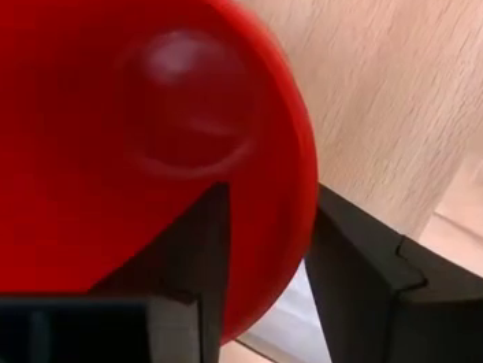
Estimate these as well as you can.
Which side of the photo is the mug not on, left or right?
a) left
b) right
b) right
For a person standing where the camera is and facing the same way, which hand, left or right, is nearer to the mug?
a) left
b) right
a) left
